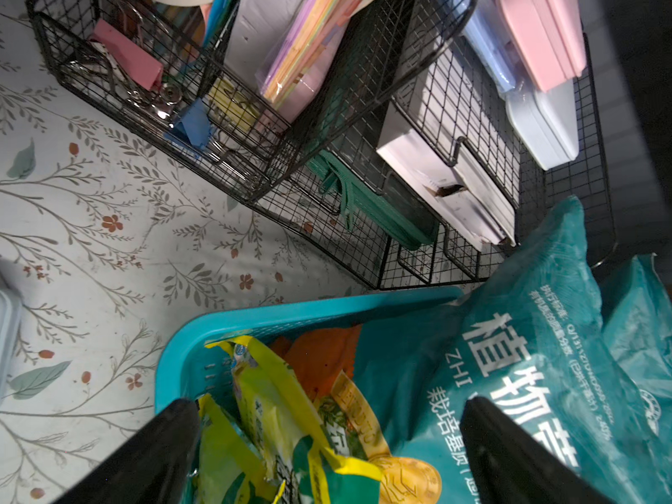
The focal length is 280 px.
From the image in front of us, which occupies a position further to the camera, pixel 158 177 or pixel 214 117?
pixel 214 117

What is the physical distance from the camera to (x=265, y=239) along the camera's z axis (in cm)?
32.5

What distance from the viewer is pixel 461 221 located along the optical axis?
0.291 m

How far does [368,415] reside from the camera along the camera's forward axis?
191mm

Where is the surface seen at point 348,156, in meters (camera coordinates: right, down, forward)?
(0.009, -0.068, 0.214)

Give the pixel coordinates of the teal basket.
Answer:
[316, 305]

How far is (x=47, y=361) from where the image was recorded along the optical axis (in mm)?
202

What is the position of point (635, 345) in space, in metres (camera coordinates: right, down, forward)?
(0.245, 0.072, 0.239)

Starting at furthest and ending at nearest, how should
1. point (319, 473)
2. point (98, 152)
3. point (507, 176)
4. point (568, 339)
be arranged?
1. point (507, 176)
2. point (98, 152)
3. point (568, 339)
4. point (319, 473)

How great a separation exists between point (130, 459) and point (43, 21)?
265mm

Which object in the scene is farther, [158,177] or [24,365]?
[158,177]

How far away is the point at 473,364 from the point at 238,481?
0.159 meters

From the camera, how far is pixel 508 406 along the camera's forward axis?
16.7cm

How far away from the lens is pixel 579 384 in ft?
0.524

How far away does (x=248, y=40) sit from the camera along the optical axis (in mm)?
252

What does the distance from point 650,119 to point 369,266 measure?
42.7 centimetres

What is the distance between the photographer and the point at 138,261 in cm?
24.6

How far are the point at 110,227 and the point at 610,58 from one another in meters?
0.595
